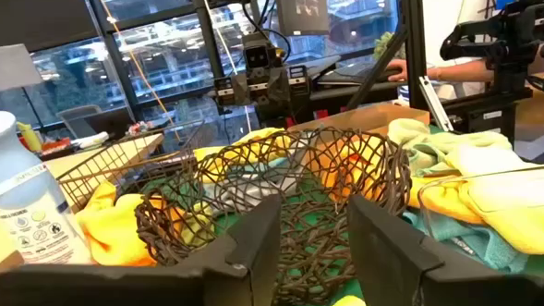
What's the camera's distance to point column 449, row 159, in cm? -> ~42.5 cm.
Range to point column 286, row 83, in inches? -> ~21.7 in.
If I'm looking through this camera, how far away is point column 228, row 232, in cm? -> ~7.4 cm.
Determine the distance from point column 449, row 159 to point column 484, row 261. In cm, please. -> ~17.3 cm.
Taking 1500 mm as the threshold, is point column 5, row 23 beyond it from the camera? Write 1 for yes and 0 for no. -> 1
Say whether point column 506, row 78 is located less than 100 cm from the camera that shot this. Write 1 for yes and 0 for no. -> 1
